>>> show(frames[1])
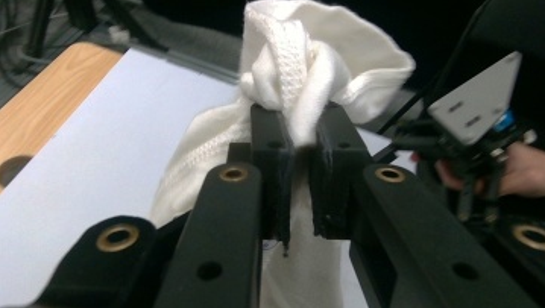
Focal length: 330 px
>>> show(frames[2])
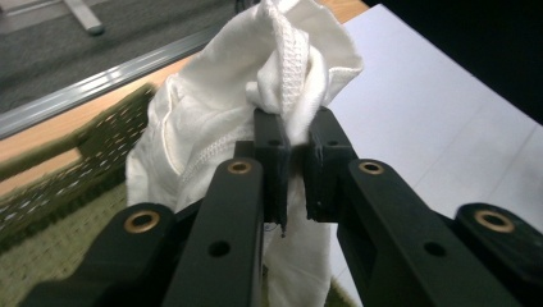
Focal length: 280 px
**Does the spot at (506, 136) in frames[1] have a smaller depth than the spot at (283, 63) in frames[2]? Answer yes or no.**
no

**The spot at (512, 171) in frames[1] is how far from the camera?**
32.3 centimeters

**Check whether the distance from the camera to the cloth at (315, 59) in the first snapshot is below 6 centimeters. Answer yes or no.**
no

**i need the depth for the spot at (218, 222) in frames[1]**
6.4 centimeters

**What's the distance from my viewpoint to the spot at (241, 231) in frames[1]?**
6.2 centimeters

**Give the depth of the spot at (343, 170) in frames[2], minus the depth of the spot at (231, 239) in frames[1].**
2.3 centimeters

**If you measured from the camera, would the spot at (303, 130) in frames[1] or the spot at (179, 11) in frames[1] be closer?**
the spot at (303, 130) in frames[1]

